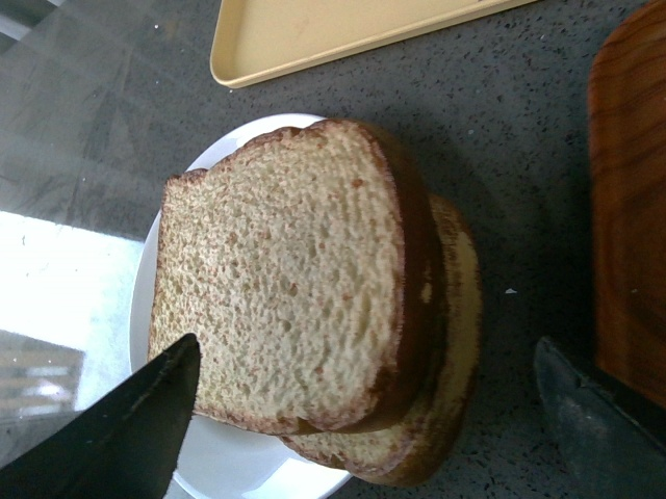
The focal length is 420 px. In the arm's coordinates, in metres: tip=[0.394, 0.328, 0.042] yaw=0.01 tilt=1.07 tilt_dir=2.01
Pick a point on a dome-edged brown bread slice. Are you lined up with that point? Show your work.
Dome-edged brown bread slice: pixel (299, 254)
Where the gripper would land if lowered vertically: (379, 350)
Offset right in the image ≈ -0.028 m
Offset up in the image ≈ 0.033 m
Image right, in the arm's axes = (cos(yaw), sin(yaw)) = (cos(0.01), sin(0.01)) = (1.000, 0.010)
Image up, in the arm's axes = (-sin(yaw), cos(yaw)) = (-0.010, 1.000)
Move = offset right × image right + offset up × image up = -0.028 × (1.000, 0.010) + 0.033 × (-0.010, 1.000) = (-0.028, 0.033) m
Target = tip + move = (0.394, 0.328) + (-0.028, 0.033) = (0.366, 0.361) m
Length of the move = √((-0.028)² + 0.033²) = 0.043 m
Lined up (within 0.02 m)? 0.043 ≥ 0.02, so no
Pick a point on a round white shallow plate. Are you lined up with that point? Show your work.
Round white shallow plate: pixel (225, 462)
Where the gripper would land if lowered vertically: (379, 350)
Offset right in the image ≈ -0.117 m
Offset up in the image ≈ -0.035 m
Image right, in the arm's axes = (cos(yaw), sin(yaw)) = (cos(0.01), sin(0.01)) = (1.000, 0.010)
Image up, in the arm's axes = (-sin(yaw), cos(yaw)) = (-0.010, 1.000)
Move = offset right × image right + offset up × image up = -0.117 × (1.000, 0.010) + (-0.035) × (-0.010, 1.000) = (-0.117, -0.036) m
Target = tip + move = (0.394, 0.328) + (-0.117, -0.036) = (0.277, 0.292) m
Length of the move = √((-0.117)² + (-0.036)²) = 0.122 m
Lined up (within 0.02 m)? 0.122 ≥ 0.02, so no
